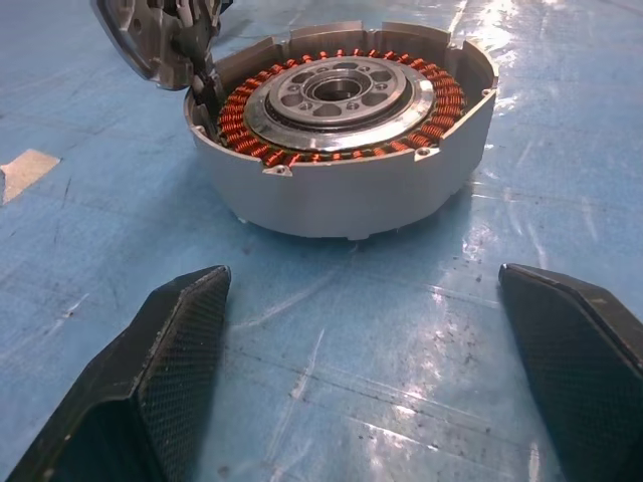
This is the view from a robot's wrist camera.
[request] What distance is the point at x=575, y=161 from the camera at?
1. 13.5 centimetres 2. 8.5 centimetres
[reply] 1
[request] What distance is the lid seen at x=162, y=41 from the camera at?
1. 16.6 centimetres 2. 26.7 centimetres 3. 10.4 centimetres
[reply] 3
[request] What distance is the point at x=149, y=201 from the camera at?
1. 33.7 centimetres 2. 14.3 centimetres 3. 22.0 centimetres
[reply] 2
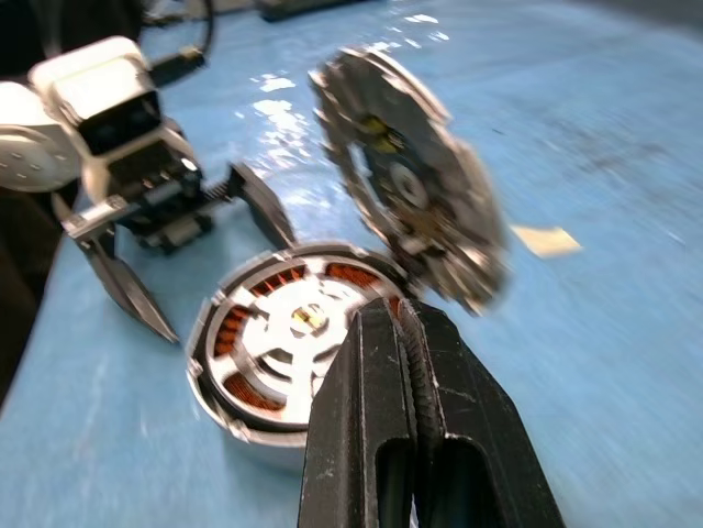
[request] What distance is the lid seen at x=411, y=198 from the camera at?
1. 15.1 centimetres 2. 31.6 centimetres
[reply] 1
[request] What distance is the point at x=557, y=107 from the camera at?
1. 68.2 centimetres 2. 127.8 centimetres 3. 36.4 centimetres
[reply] 3
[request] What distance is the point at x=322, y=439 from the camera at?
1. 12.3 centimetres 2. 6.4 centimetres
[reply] 2
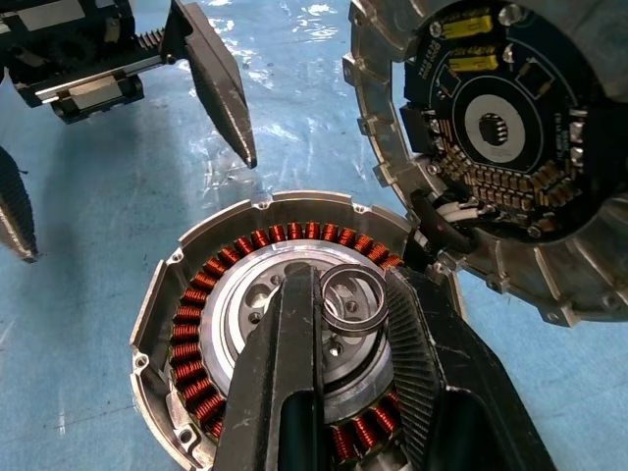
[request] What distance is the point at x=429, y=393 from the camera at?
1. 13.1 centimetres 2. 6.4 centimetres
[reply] 2
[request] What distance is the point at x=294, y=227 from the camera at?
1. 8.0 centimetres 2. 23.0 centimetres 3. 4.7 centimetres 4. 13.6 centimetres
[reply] 4
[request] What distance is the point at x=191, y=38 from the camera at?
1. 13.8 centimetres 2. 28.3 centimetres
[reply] 1
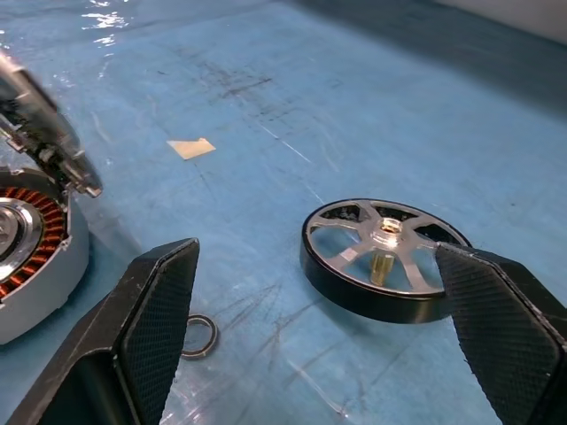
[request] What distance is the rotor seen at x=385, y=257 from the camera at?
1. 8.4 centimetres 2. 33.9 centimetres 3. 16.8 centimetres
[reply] 3
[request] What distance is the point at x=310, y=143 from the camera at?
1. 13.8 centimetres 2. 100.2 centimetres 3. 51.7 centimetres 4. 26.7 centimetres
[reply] 4
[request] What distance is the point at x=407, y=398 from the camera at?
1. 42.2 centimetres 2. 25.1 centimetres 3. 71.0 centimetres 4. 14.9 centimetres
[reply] 4
